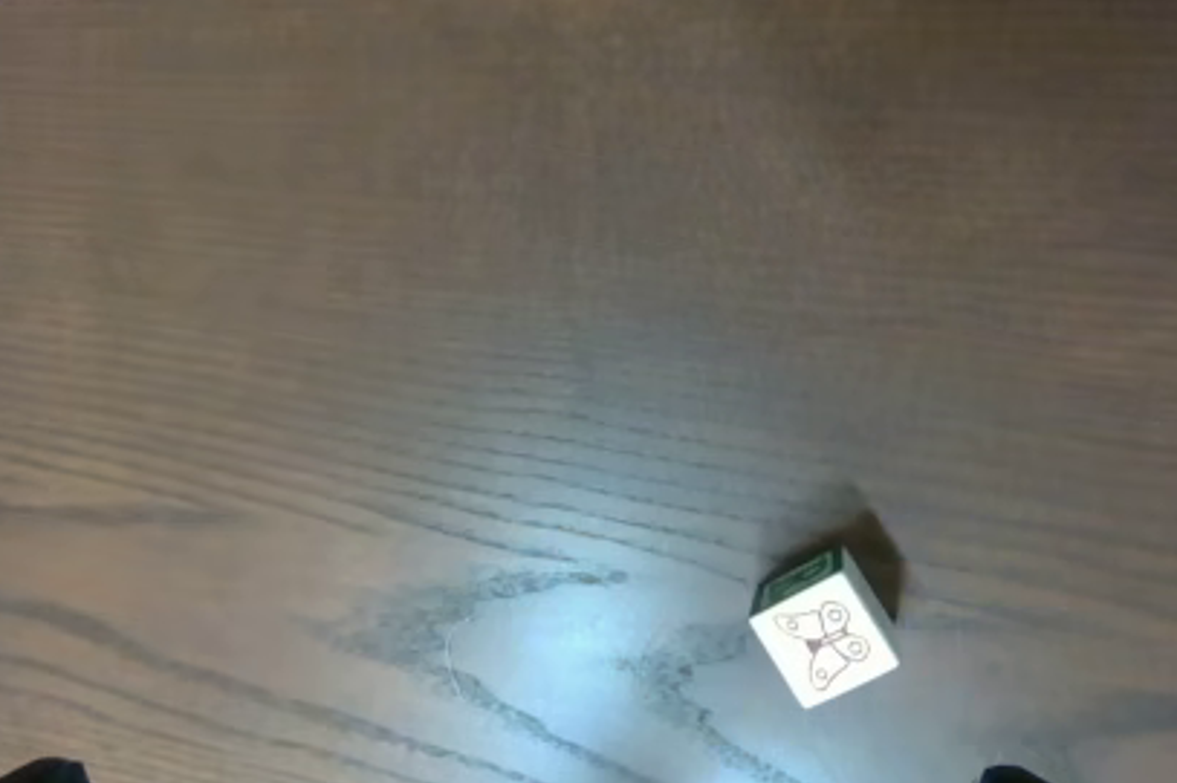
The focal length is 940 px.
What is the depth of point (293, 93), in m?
0.31
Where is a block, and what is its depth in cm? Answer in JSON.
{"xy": [816, 611], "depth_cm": 25.6}
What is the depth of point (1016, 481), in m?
0.26
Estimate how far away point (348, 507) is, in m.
0.33
